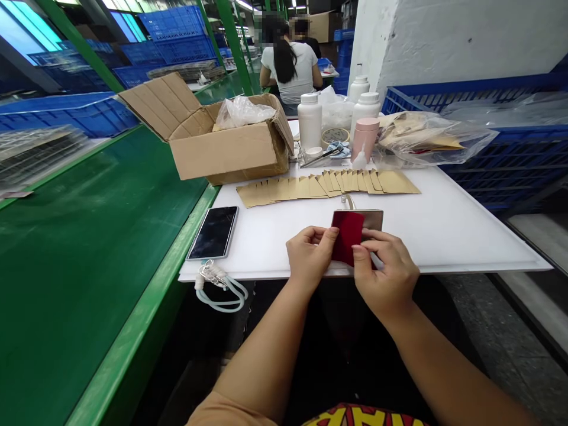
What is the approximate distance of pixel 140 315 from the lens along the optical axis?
0.313 meters

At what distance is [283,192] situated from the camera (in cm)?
46.9

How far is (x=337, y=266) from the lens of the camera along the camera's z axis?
0.315m

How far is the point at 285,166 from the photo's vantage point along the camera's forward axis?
0.490 meters

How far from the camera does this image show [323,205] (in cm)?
42.2

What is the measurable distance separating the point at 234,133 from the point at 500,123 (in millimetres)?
824

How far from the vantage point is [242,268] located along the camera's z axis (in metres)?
0.337

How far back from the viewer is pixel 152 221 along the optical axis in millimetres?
480

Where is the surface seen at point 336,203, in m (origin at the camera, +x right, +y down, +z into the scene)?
(0.121, -0.030, 0.423)

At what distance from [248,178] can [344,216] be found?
0.326 m

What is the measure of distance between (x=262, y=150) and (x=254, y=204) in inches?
6.18

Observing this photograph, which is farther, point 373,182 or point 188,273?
point 373,182

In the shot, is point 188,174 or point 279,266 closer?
point 279,266

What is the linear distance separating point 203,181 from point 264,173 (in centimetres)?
20.4

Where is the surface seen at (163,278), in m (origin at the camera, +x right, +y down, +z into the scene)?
(-0.210, 0.152, 0.348)

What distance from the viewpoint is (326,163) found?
0.559m

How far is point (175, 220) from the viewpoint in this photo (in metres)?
0.467

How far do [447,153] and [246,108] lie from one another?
1.759 ft

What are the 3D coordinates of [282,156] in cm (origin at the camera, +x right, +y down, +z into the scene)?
(-0.2, -18.4, 46.5)

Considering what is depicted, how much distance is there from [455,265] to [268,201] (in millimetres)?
381
